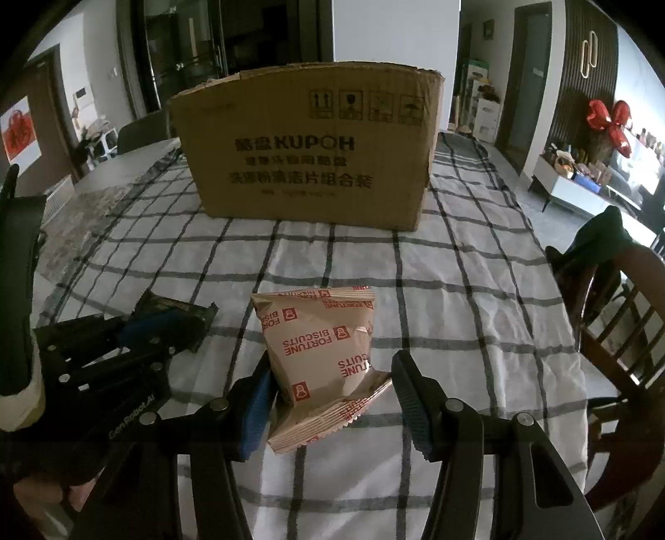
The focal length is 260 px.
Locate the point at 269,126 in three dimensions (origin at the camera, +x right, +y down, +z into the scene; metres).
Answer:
(-0.052, -0.126, 0.169)

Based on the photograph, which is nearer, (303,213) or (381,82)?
(381,82)

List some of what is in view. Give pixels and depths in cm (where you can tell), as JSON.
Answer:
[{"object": "dark wooden chair", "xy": [624, 312]}, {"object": "large brown cardboard box", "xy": [308, 166], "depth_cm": 19.6}, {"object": "dark pack", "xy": [183, 310], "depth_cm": 15.6}]

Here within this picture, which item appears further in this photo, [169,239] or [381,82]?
[169,239]

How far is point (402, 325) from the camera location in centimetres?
17.6

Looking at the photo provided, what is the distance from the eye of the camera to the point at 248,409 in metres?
0.073

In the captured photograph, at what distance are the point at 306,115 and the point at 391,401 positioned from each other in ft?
0.671

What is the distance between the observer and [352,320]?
0.358 ft

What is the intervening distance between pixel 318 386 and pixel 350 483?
76mm

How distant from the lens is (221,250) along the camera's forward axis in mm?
230

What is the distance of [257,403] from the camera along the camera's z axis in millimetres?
79

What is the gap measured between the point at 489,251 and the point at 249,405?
0.242 metres

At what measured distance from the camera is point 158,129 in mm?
600

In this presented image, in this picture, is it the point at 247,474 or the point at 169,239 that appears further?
the point at 169,239

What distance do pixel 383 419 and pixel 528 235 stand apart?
0.258 meters

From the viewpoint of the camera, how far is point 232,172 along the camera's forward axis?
0.209m

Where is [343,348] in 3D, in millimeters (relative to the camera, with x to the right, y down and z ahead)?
(3, 25, 100)

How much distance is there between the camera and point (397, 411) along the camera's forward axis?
0.138 m
